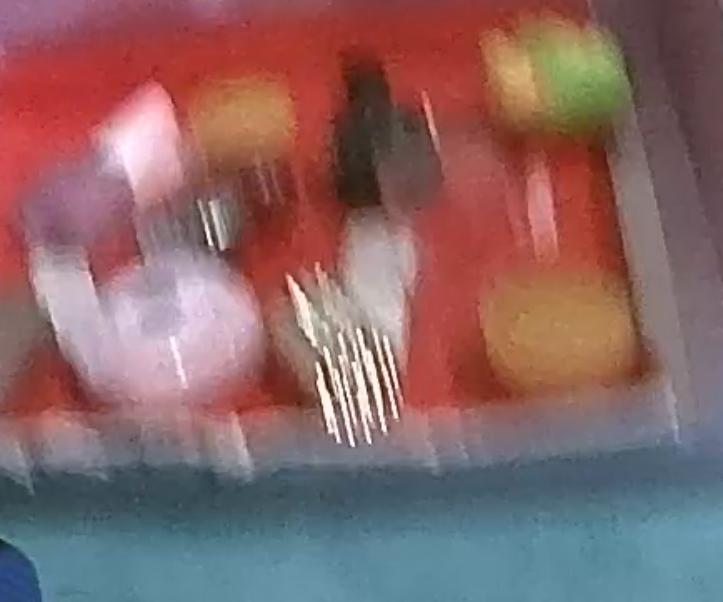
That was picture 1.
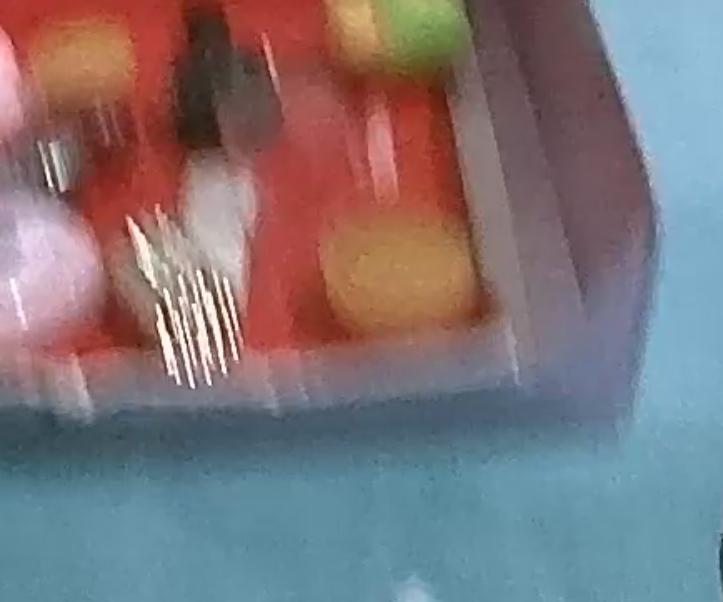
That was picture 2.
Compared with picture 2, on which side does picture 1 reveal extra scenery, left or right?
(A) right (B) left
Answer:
(B)
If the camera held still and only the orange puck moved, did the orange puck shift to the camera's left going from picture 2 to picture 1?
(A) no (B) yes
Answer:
(A)
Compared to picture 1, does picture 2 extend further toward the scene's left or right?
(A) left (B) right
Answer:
(B)
